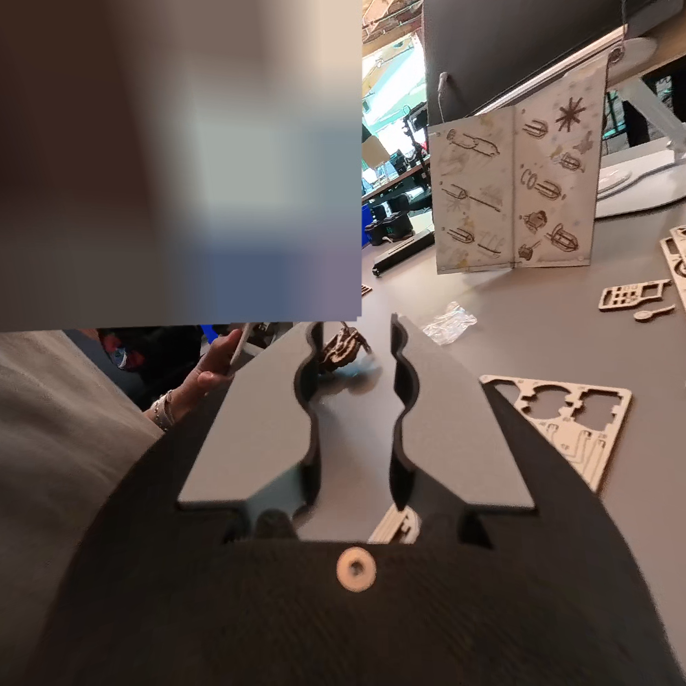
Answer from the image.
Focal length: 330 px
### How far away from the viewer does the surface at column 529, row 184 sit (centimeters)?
The depth is 32.7 centimetres.

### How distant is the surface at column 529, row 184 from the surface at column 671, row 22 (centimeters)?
Best guess: 13.1 centimetres.

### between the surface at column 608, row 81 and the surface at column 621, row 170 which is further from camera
The surface at column 621, row 170 is further away.

